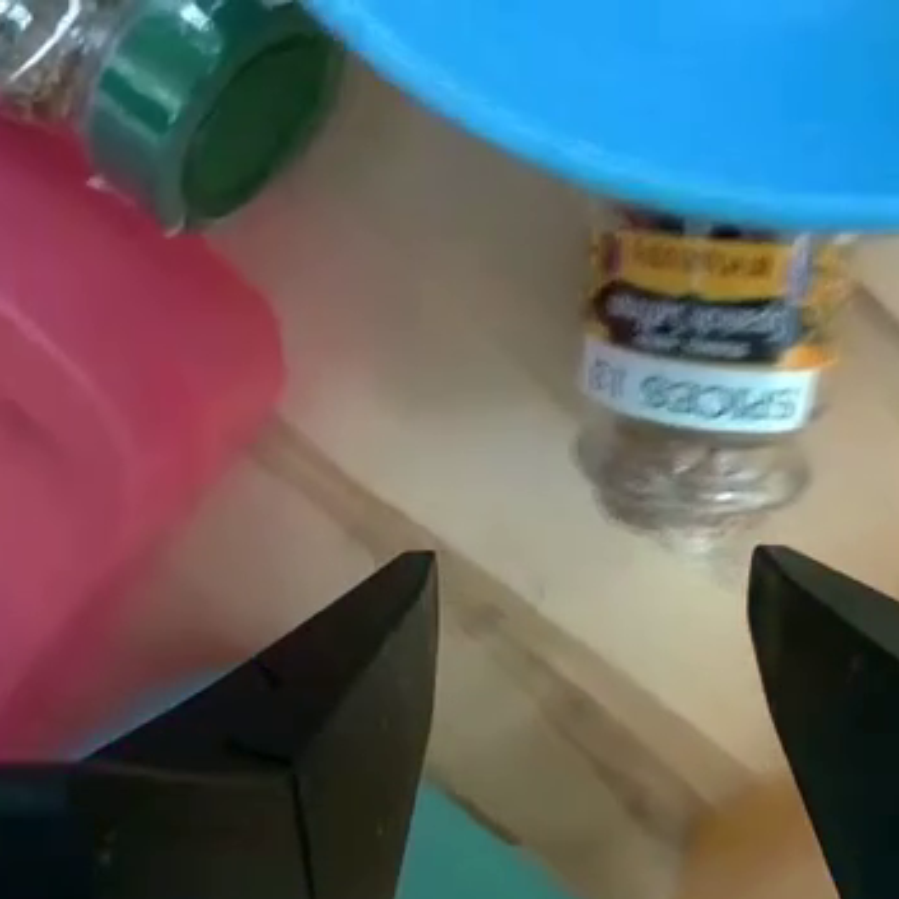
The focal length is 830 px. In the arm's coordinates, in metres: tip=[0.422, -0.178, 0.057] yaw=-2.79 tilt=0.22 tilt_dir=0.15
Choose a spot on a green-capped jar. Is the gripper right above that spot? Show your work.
Green-capped jar: pixel (133, 80)
Going straight down, the gripper lands at: (633, 523)
Offset right in the picture: about -0.071 m
Offset up in the picture: about 0.064 m
Picture right, in the arm's axes = (cos(yaw), sin(yaw)) = (cos(-2.79), sin(-2.79)) = (-0.939, -0.344)
Picture up, in the arm's axes = (-sin(yaw), cos(yaw)) = (0.344, -0.939)
Move = offset right * picture right + offset up * picture up = -0.071 * (-0.939, -0.344) + 0.064 * (0.344, -0.939) = (0.089, -0.036) m
New position = tip + move = (0.422, -0.178) + (0.089, -0.036) = (0.511, -0.214) m
Length of the move = sqrt(0.089^2 + (-0.036)^2) = 0.096 m
Lined up (within 0.02 m)? 0.096 >= 0.02, so no
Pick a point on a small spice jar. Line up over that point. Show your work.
Small spice jar: pixel (704, 411)
Going straight down, the gripper lands at: (633, 523)
Offset right in the picture: about 0.010 m
Offset up in the picture: about 0.021 m
Picture right, in the arm's axes = (cos(yaw), sin(yaw)) = (cos(-2.79), sin(-2.79)) = (-0.939, -0.344)
Picture up, in the arm's axes = (-sin(yaw), cos(yaw)) = (0.344, -0.939)
Move = offset right * picture right + offset up * picture up = 0.010 * (-0.939, -0.344) + 0.021 * (0.344, -0.939) = (-0.002, -0.023) m
New position = tip + move = (0.422, -0.178) + (-0.002, -0.023) = (0.420, -0.201) m
Length of the move = sqrt((-0.002)^2 + (-0.023)^2) = 0.023 m
Lined up already (within 0.02 m)? 0.023 >= 0.02, so no
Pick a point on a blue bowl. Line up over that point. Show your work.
Blue bowl: pixel (844, 105)
Going straight down, the gripper lands at: (633, 523)
Offset right in the picture: about 0.022 m
Offset up in the picture: about 0.059 m
Picture right, in the arm's axes = (cos(yaw), sin(yaw)) = (cos(-2.79), sin(-2.79)) = (-0.939, -0.344)
Picture up, in the arm's axes = (-sin(yaw), cos(yaw)) = (0.344, -0.939)
Move = offset right * picture right + offset up * picture up = 0.022 * (-0.939, -0.344) + 0.059 * (0.344, -0.939) = (0.000, -0.063) m
New position = tip + move = (0.422, -0.178) + (0.000, -0.063) = (0.422, -0.241) m
Length of the move = sqrt(0.000^2 + (-0.063)^2) = 0.063 m
Lined up already (within 0.02 m)? 0.063 >= 0.02, so no
